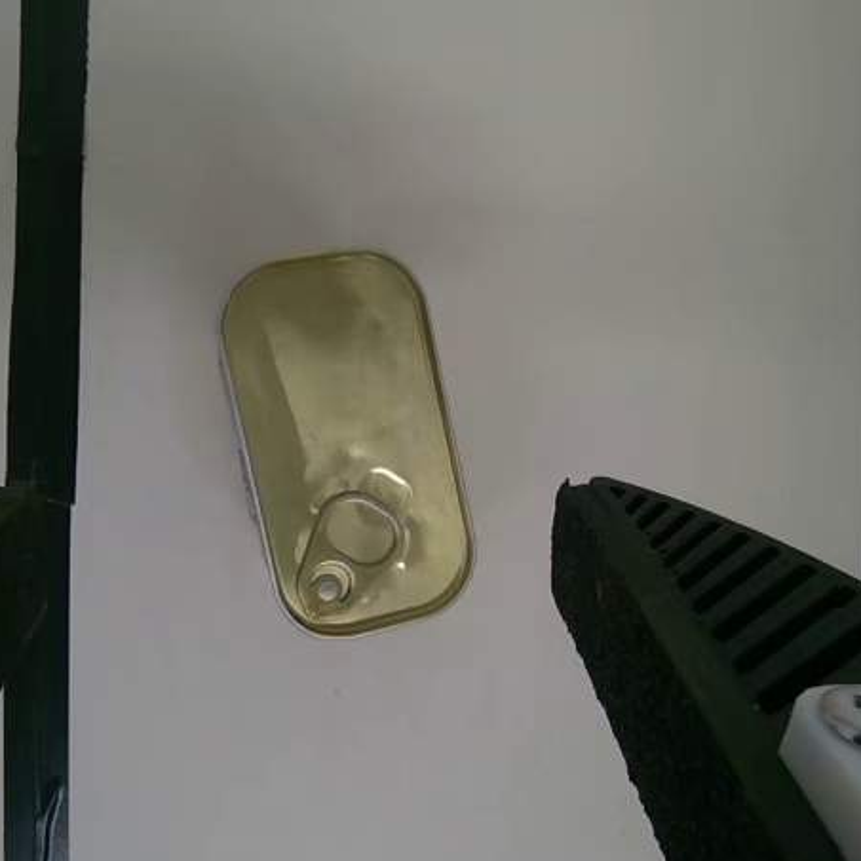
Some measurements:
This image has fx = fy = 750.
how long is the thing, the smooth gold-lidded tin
0.099 meters
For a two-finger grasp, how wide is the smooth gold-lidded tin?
0.055 meters
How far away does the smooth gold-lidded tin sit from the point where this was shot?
0.196 meters
